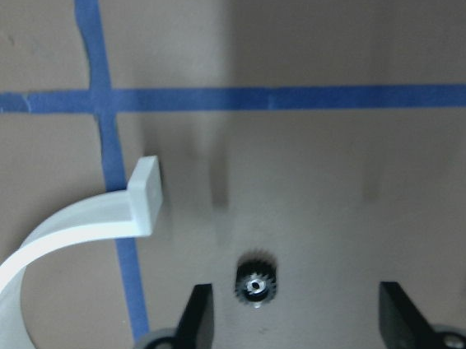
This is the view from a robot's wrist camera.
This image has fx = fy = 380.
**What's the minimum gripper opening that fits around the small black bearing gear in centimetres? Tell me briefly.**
Just about 2.0 centimeters.

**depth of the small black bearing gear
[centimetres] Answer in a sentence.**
I'd say 19.3 centimeters.

